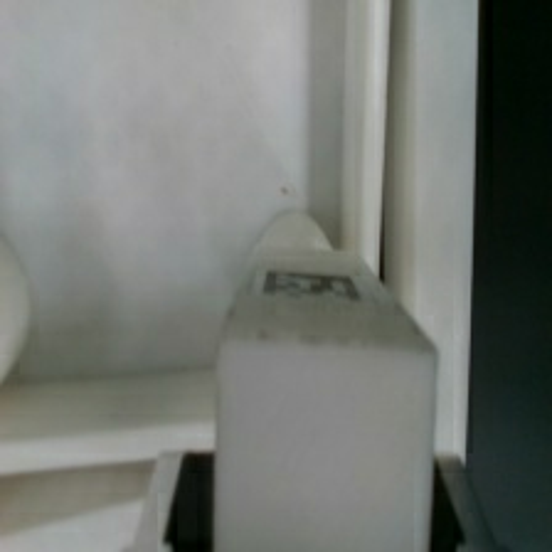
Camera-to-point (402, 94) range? 0.122m, roughly.
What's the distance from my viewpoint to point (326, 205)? Point (326, 205) sits about 0.150m away.
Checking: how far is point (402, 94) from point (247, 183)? Approximately 0.057m.
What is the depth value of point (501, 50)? 0.150m or so.
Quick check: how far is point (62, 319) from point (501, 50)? That's roughly 0.175m.
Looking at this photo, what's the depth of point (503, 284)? 0.165m, roughly.
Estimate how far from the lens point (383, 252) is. Roughly 0.132m.
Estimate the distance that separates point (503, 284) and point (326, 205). It comes to 0.080m.
